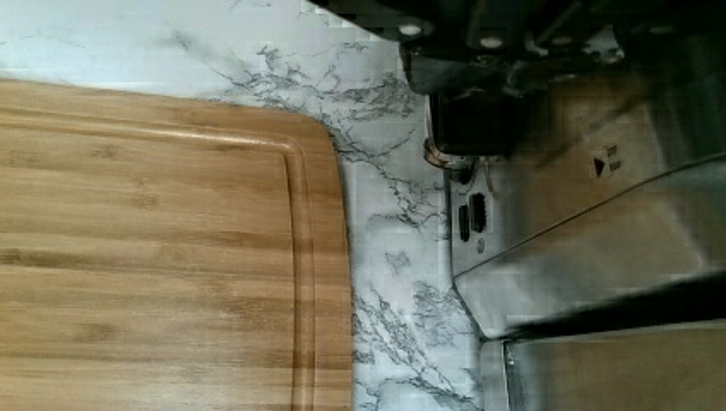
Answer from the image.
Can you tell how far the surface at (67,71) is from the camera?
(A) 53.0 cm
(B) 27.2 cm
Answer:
(B) 27.2 cm
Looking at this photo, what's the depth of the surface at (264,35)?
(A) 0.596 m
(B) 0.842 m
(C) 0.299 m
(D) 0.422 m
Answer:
(C) 0.299 m
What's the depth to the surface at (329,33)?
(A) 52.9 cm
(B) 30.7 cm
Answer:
(B) 30.7 cm
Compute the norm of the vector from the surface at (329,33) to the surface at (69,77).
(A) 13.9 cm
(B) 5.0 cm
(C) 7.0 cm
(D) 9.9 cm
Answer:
(A) 13.9 cm
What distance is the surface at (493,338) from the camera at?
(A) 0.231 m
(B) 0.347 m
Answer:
(A) 0.231 m
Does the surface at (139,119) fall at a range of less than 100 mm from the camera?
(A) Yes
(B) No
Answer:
(B) No
